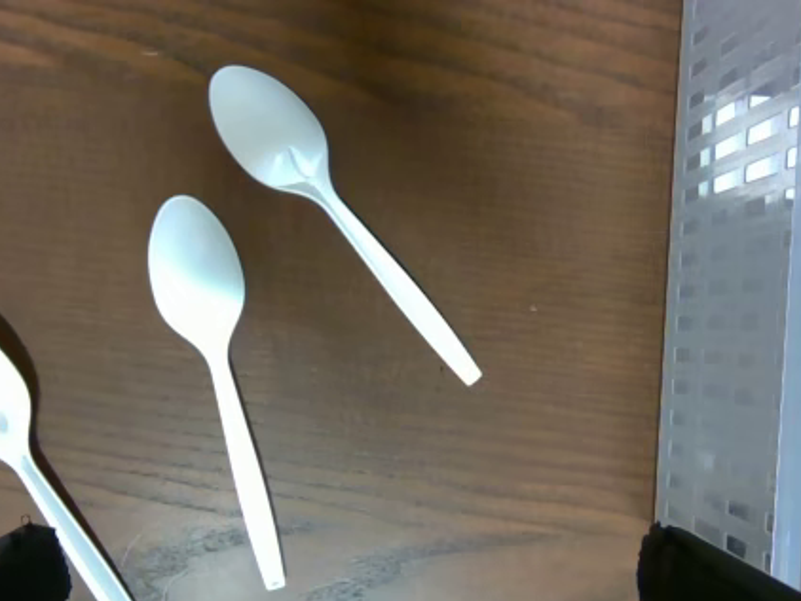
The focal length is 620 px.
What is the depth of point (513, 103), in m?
0.266
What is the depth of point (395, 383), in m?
0.264
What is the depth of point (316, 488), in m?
0.262
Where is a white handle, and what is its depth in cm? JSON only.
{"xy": [245, 463], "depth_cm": 25.8}
